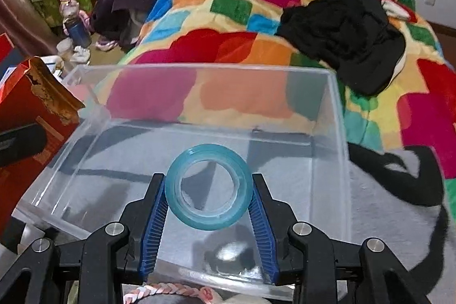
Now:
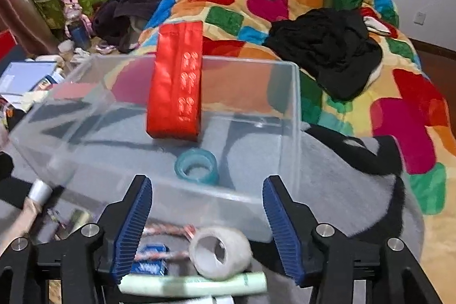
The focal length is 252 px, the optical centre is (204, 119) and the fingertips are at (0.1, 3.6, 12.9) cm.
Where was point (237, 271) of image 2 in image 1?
out of view
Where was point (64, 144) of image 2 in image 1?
[55, 175]
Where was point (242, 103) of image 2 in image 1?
[263, 118]
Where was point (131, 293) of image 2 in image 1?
out of view
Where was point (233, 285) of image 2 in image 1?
out of view
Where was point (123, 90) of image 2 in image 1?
[118, 105]
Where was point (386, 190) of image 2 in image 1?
[428, 222]
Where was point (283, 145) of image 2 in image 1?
[315, 171]
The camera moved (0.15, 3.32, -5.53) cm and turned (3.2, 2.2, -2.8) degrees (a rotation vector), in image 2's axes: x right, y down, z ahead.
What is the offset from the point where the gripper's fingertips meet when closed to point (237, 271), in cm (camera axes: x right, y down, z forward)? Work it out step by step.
In image 1: out of view, so can't triangulate
Depth by eye ≈ 14.5 cm
Right of the camera ≈ 2.2 cm
Down from the camera ≈ 10.1 cm
Offset = (right, down, depth) - fingertips = (2.2, 10.1, 14.5) - (0.1, 3.6, 12.9) = (2.1, 6.5, 1.6) cm
Between the fingers? no
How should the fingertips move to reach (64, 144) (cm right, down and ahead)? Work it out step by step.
In image 1: (55, 175)
Lens distortion: too large to triangulate
Depth by eye ≈ 27.0 cm
Right of the camera ≈ -17.0 cm
Down from the camera ≈ 3.0 cm
Offset = (right, down, depth) - fingertips = (-17.0, 3.0, 27.0) - (0.1, 3.6, 12.9) = (-17.1, -0.6, 14.1) cm
Between the fingers? no
